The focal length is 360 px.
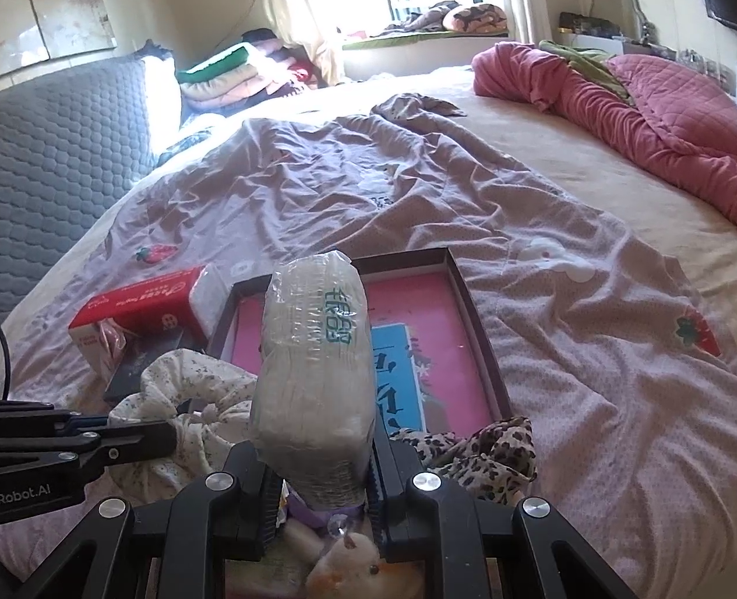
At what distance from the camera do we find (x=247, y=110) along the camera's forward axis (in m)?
1.567

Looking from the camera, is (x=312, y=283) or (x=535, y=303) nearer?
(x=312, y=283)

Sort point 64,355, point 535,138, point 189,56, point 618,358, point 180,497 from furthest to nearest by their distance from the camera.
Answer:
point 189,56
point 535,138
point 64,355
point 618,358
point 180,497

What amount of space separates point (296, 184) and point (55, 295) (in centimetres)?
53.4

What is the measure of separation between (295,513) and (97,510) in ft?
0.444

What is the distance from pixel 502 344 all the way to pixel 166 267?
0.490 meters

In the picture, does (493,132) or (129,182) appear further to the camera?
(129,182)

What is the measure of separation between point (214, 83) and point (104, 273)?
5.073 ft

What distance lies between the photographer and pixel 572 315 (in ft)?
0.951

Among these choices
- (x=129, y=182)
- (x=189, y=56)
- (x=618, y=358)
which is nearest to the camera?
(x=618, y=358)

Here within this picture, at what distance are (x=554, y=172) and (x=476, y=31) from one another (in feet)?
8.745

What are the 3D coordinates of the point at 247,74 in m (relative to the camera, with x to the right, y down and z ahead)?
(-0.593, -1.199, 1.555)

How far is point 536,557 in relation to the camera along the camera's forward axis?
51mm

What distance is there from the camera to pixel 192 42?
1994mm

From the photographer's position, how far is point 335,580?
0.456ft

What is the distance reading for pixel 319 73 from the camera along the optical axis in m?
2.207

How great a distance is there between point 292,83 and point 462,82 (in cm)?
100.1

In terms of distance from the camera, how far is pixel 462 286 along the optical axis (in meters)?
0.307

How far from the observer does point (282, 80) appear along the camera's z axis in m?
1.674

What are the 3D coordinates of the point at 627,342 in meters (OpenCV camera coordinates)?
(0.222, 0.032, 0.246)

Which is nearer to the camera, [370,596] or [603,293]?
[370,596]

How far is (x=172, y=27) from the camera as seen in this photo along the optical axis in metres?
1.776

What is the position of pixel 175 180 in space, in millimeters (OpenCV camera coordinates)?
(-432, -281, 708)
